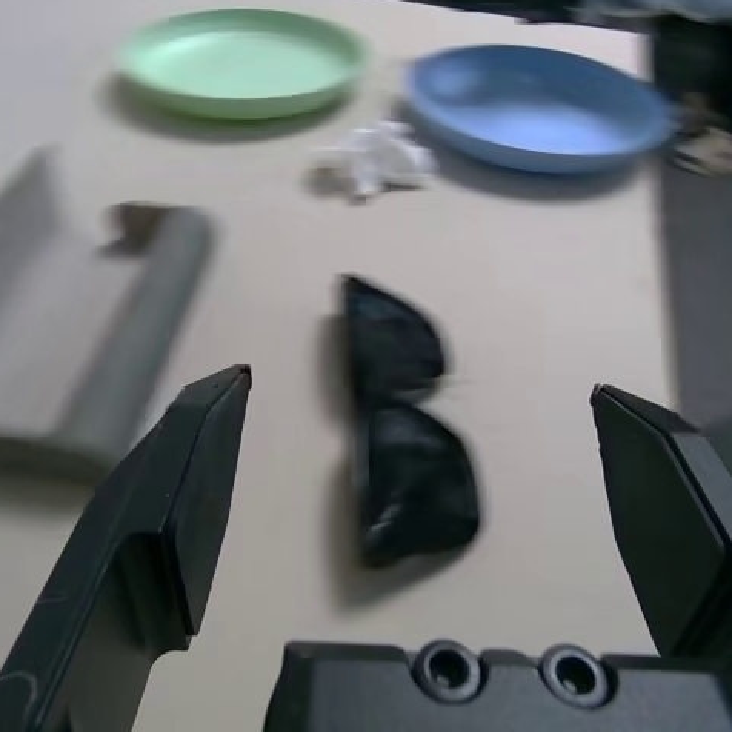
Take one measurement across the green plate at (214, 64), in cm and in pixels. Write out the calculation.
True size: about 18.0 cm
Endpoints: (120, 64), (363, 64)
Size in pixels = 363 - 120 = 243 px
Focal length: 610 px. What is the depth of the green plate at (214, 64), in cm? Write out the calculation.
Distance = focal length * true size / size in pixels = 610 * 18.0 / 243 = 45.2 cm
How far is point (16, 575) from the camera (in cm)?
21.8
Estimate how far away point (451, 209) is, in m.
0.375
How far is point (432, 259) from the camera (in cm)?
34.4
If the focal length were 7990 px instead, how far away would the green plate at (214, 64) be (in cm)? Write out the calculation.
Distance = focal length * true size / size in pixels = 7990 * 18.0 / 243 = 591.9 cm
